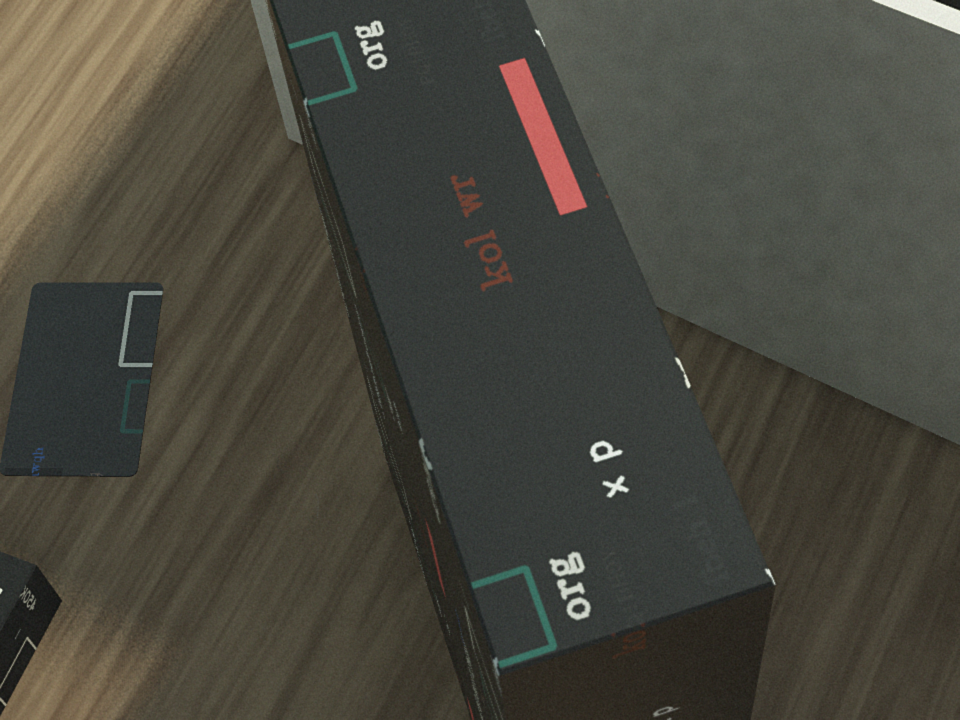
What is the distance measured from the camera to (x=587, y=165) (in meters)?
0.421

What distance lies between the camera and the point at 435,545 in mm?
480

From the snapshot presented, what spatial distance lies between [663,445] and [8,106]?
1.629 feet

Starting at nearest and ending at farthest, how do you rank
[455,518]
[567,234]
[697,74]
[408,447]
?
[455,518], [567,234], [408,447], [697,74]

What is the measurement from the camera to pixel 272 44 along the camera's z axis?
0.722 metres

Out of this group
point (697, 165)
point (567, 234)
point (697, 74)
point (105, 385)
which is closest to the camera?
point (567, 234)

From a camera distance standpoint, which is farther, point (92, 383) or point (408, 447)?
point (92, 383)

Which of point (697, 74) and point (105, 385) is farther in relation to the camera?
point (105, 385)

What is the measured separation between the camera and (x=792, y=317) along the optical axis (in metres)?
0.682

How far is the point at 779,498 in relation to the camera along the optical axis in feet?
2.263

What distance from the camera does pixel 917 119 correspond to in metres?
0.551

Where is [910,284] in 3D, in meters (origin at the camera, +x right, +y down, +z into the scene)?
(0.144, -0.025, 0.623)

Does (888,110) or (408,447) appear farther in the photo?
(888,110)

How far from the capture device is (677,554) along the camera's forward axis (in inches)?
14.75

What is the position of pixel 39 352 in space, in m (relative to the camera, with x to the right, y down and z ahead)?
(-0.175, -0.003, 0.741)

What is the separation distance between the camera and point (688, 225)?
2.192ft

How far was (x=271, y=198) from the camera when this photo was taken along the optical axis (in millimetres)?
770

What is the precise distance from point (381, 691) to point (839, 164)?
0.803ft

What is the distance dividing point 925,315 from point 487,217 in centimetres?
26.5

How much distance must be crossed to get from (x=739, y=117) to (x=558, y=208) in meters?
0.198

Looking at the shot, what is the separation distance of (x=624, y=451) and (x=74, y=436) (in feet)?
1.260

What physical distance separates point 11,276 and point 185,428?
105mm

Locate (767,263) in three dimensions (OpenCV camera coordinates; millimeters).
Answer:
(102, -34, 661)
